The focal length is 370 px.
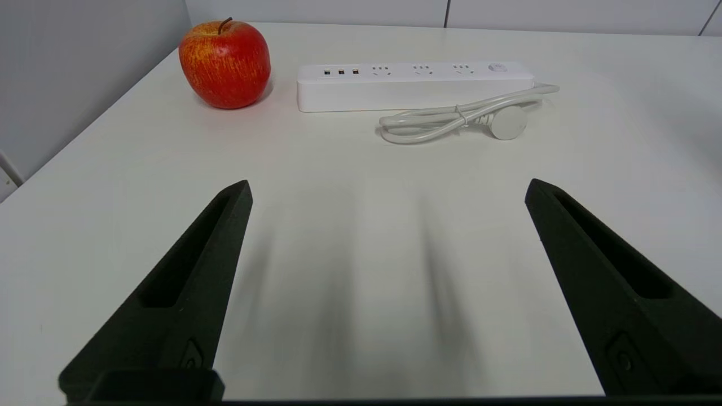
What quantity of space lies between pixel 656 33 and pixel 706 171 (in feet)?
1.336

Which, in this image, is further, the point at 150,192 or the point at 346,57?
the point at 346,57

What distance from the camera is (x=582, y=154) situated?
0.317 meters

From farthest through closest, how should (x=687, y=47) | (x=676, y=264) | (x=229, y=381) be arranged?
(x=687, y=47), (x=676, y=264), (x=229, y=381)

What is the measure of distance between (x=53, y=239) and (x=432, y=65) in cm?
34.9

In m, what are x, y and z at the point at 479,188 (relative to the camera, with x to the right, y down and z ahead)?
(0.087, -0.015, 0.280)

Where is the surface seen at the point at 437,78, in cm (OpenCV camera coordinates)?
(6.9, -12.6, 35.2)

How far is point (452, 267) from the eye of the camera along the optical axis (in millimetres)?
222

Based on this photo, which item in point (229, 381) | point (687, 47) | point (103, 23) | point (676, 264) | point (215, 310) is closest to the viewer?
point (215, 310)

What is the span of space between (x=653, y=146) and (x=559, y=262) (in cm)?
31.7

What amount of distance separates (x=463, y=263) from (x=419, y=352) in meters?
0.067

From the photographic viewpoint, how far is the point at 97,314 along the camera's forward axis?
19.4 centimetres

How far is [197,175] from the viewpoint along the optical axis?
28.5 cm

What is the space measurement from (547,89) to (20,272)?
1.445 feet

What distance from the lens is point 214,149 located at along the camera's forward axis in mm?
312

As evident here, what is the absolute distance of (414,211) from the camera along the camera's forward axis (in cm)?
25.9

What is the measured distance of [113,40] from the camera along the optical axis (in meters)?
0.380

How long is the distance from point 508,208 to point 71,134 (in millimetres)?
378

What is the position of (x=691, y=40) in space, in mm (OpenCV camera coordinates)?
(503, -259, 559)

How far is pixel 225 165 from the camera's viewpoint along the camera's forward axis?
0.295 m

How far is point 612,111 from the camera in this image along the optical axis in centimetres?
37.8

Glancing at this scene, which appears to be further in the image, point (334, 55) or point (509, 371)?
point (334, 55)

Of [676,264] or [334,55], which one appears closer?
[676,264]
